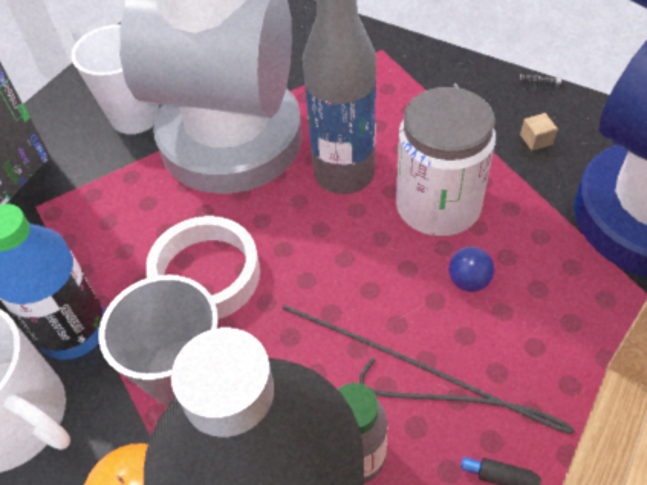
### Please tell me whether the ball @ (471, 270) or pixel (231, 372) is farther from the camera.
ball @ (471, 270)

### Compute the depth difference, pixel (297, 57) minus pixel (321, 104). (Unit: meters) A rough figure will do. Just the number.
0.21

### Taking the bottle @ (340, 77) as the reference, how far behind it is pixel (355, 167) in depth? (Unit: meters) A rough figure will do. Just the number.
0.09

